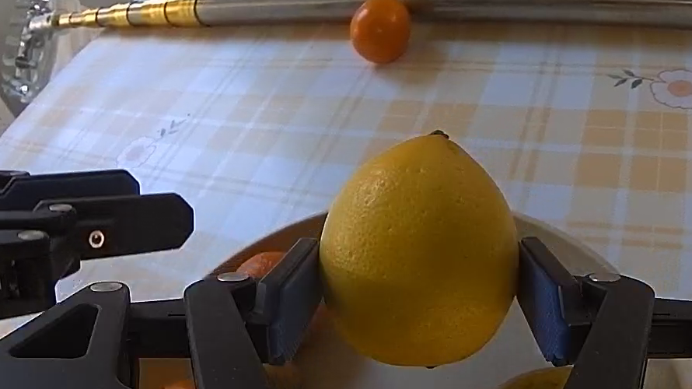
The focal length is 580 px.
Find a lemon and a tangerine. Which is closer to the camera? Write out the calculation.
Lemon: pixel (420, 255), depth ≈ 11.7 cm
Tangerine: pixel (379, 29), depth ≈ 33.0 cm
Depths: 11.7 < 33.0
Closer: lemon
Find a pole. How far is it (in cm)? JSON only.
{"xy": [602, 6], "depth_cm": 30.6}
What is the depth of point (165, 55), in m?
0.432
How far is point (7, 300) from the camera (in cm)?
10.6
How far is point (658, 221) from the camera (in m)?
0.217
